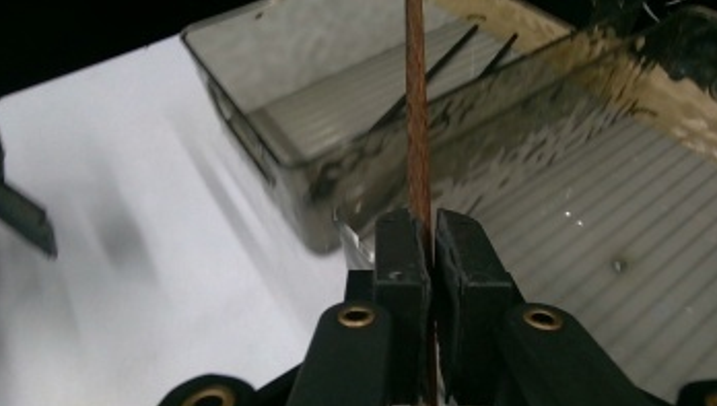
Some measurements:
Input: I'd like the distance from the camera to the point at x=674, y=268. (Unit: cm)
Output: About 23.4cm.
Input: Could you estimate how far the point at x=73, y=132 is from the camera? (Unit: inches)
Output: About 14.1in.
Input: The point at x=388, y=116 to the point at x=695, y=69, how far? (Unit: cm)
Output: About 20.1cm.
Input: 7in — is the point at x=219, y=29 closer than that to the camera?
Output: No.
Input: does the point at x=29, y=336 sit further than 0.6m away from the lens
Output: No.
